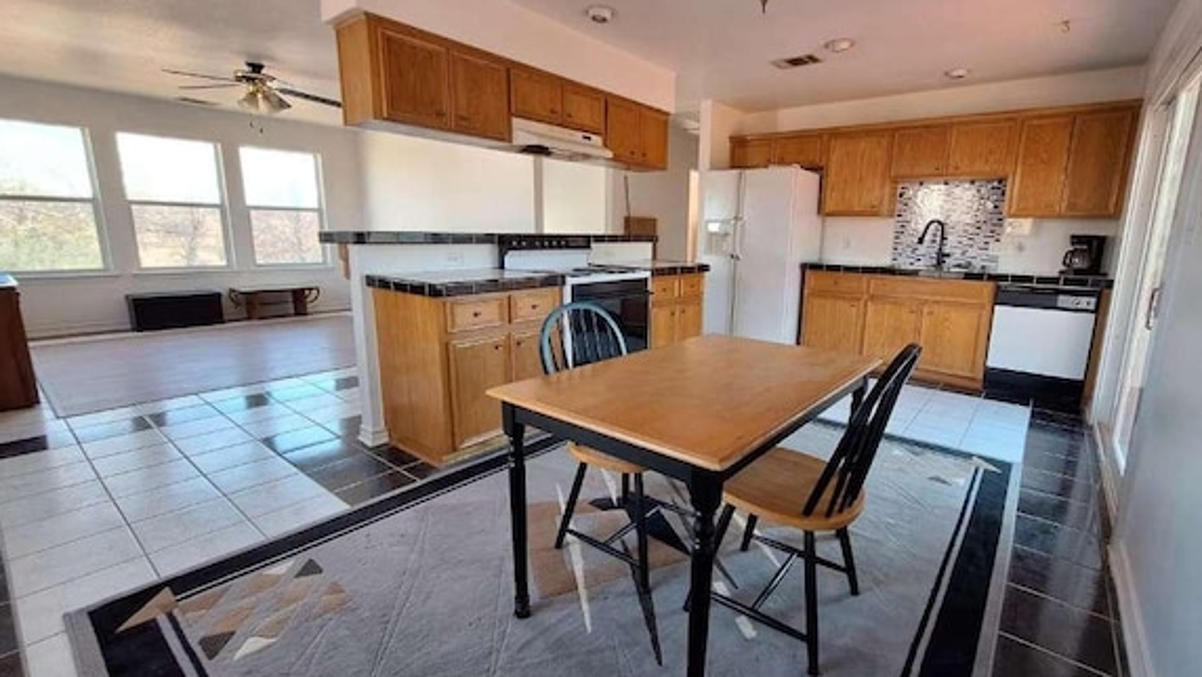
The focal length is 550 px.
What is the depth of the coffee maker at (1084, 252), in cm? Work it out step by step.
Edge pixels: (1063, 255), (1104, 255)
Physical size ≈ 31.0 cm
Size in pixels = 1104 - 1063 = 41 px
Distance from the camera = focal length × physical size / size in pixels = 550 × 31.0 / 41 = 415.9 cm
